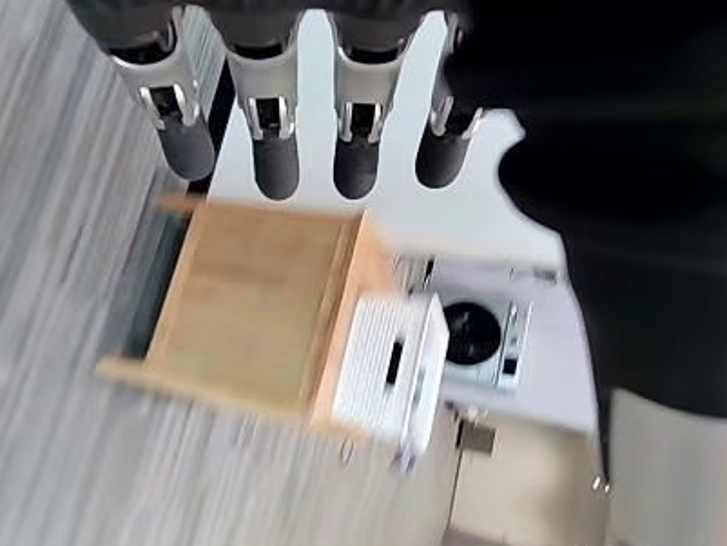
**Question:** Give me the depth of the point at (407,378). Answer in a sentence.
**Answer:** Along the camera's viewing axis, the point at (407,378) is 88.1 cm out.

**Question:** Let me know the depth of the point at (649,519). Answer in a sentence.
**Answer:** The depth of the point at (649,519) is 10.4 cm.

**Question:** please estimate depth for the point at (575,117)
Answer in a sentence.
**Answer:** Measured from the camera, the point at (575,117) is 6.8 cm away.

**Question:** What's the camera's distance to the point at (120,42)? Answer in a sentence.
**Answer:** The depth of the point at (120,42) is 12.1 cm.

**Question:** depth from camera for the point at (111,189)
Answer in a sentence.
**Answer:** Along the camera's viewing axis, the point at (111,189) is 85.5 cm out.

